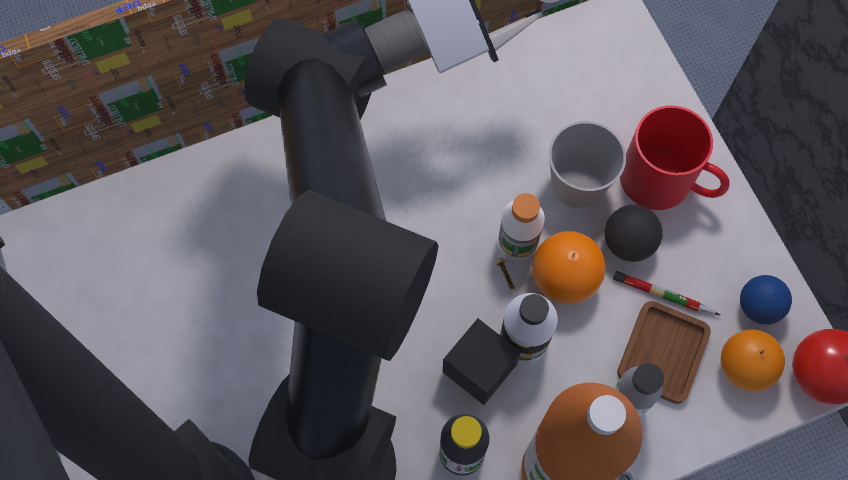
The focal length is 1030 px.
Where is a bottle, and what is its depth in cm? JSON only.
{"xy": [584, 436], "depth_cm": 87.0}
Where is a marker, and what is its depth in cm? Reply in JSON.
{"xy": [662, 293], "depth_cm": 119.6}
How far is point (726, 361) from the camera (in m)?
1.135
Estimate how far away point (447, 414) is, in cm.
115.6
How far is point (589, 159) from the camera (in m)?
1.252
